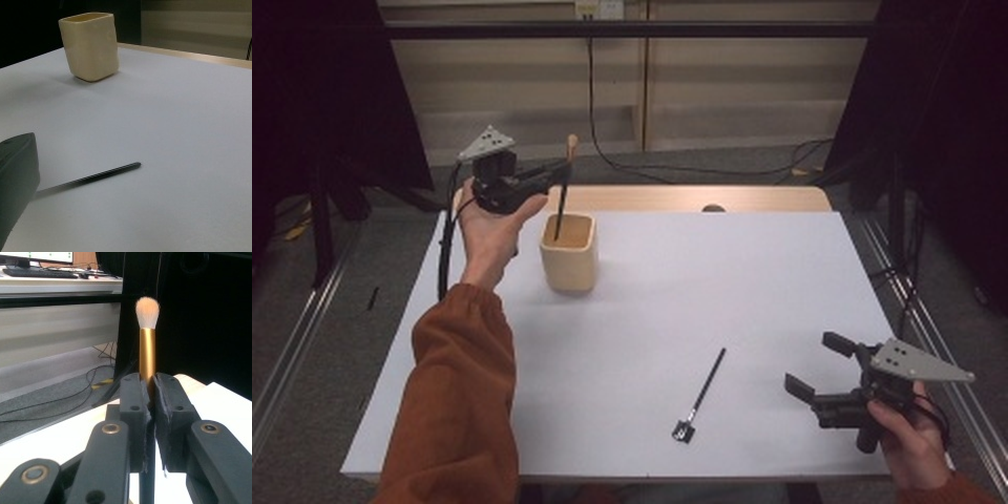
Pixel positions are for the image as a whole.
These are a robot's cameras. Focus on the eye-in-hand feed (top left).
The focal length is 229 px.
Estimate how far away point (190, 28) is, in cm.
156.0
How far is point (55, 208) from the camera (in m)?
0.208
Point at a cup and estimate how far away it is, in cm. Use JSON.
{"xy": [90, 46], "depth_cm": 39.8}
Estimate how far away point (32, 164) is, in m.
0.081
